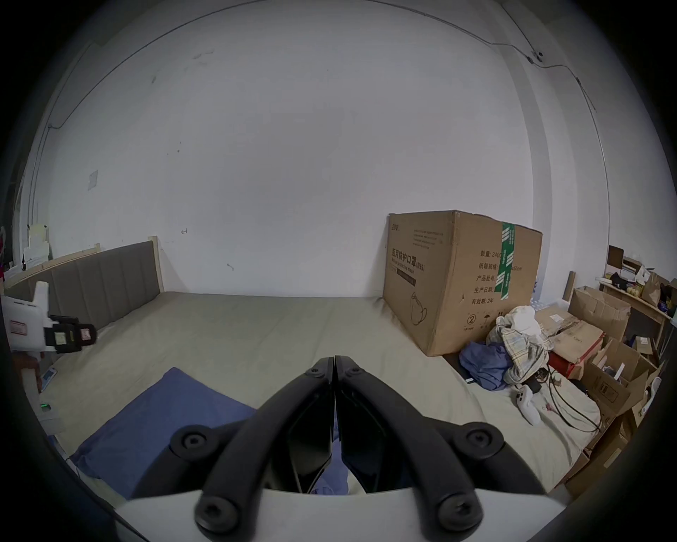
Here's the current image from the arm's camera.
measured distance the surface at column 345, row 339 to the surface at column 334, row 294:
48.2 cm
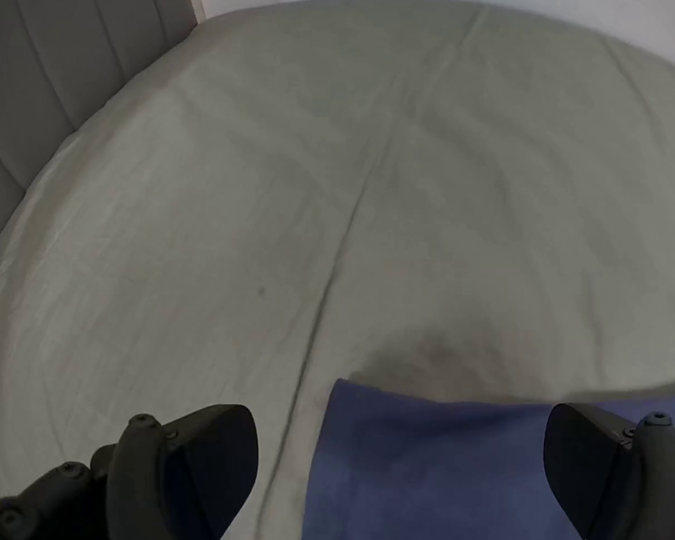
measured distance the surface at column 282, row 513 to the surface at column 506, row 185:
24.2 cm
